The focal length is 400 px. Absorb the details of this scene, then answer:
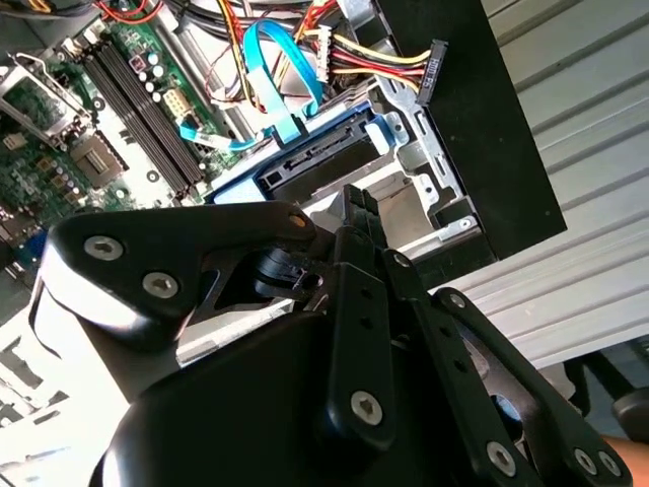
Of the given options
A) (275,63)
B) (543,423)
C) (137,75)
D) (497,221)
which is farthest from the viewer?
(137,75)

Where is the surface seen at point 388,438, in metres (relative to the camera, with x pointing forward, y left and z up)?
(0.064, -0.010, -0.031)

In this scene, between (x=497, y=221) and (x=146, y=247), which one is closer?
(x=146, y=247)

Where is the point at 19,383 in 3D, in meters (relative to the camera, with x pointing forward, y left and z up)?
(0.347, 0.265, -0.124)

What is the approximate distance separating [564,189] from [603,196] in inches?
1.43

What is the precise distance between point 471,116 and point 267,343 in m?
0.143

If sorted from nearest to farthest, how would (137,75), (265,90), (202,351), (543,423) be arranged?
1. (543,423)
2. (265,90)
3. (202,351)
4. (137,75)

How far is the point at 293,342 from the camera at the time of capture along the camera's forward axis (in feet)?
0.262

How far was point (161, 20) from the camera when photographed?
1.047ft

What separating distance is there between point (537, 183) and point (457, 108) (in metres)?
0.053

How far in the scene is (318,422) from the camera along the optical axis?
65 mm

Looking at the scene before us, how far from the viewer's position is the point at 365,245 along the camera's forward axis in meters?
0.127

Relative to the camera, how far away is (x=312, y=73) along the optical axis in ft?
0.754

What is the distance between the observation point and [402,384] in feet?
0.278

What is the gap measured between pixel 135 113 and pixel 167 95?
3.6 centimetres

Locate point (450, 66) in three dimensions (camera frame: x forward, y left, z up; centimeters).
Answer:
(16.6, -5.3, 7.3)

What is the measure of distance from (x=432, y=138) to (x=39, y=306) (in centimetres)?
16.3

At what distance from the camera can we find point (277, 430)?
62mm

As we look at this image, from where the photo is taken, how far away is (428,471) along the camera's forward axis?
0.069 meters

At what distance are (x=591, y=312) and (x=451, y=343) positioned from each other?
1.325 ft

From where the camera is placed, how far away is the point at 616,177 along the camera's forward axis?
34.9cm

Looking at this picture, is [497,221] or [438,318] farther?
[497,221]

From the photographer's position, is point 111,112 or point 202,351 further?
point 111,112
